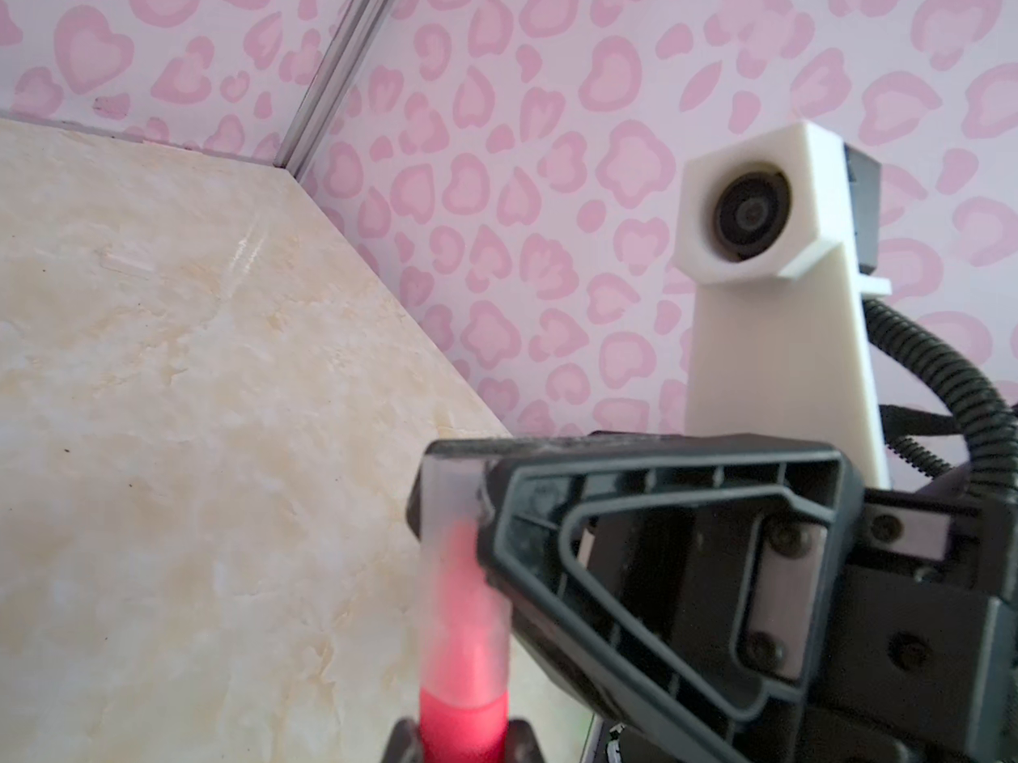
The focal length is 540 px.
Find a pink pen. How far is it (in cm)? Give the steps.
Location: (475, 759)
Endpoints: (421, 692), (507, 692)
Size in pixels = 507 - 421 = 86 px
Physical size ≈ 1.3 cm
Distance from the camera = focal length * physical size / size in pixels = 540 * 1.3 / 86 = 8.2 cm
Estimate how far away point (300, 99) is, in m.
0.74
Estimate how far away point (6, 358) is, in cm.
33.9
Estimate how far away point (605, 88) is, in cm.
62.8
